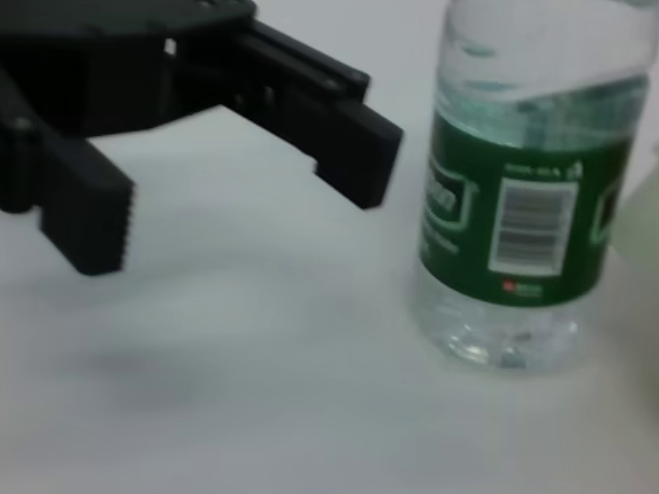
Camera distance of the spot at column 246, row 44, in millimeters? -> roughly 237 millimeters
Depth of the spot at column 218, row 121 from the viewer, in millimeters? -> roughly 465 millimeters
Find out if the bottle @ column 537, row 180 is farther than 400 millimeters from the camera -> no
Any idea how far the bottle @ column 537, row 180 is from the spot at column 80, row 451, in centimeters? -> roughly 15.0 centimeters
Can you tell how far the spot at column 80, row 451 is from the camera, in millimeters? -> roughly 276 millimeters
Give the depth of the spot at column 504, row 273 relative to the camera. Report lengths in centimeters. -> roughly 29.0 centimeters
